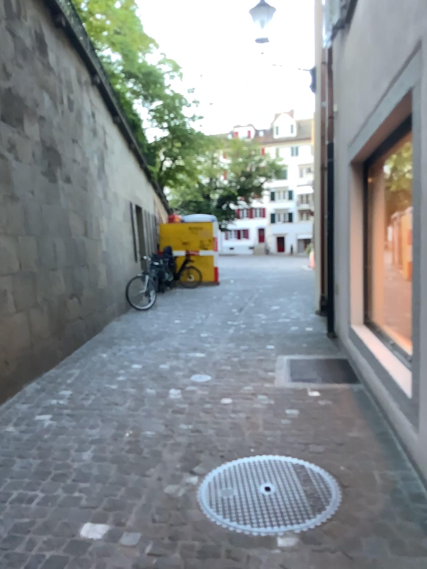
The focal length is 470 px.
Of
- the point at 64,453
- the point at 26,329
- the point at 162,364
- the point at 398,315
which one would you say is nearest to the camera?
the point at 64,453

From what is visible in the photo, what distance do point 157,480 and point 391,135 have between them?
9.10 feet

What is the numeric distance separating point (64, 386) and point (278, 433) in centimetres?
199

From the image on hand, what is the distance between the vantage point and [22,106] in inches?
173

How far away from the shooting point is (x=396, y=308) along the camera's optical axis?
360 cm

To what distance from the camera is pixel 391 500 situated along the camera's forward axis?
224 centimetres

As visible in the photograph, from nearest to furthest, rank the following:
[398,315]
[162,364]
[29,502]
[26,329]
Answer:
[29,502], [398,315], [26,329], [162,364]

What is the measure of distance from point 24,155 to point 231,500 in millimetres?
3620

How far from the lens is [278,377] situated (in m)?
4.28

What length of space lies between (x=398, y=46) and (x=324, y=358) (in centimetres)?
312

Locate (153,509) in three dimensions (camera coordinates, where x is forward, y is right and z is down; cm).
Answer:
(227, -29, 112)

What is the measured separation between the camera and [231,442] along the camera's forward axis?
2.98m

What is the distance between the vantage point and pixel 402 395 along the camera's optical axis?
9.50 ft

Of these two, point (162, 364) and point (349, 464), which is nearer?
point (349, 464)

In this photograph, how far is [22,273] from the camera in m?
4.29

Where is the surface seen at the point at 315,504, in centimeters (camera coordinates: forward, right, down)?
(223, 49, 108)

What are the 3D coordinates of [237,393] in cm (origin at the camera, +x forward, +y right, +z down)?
(390, 21, 96)

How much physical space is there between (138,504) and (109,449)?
0.65 metres

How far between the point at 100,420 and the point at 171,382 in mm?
970

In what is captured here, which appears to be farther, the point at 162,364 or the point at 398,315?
the point at 162,364

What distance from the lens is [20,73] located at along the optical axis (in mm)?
4398

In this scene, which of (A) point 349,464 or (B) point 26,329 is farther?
(B) point 26,329

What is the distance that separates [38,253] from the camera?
4.63 meters
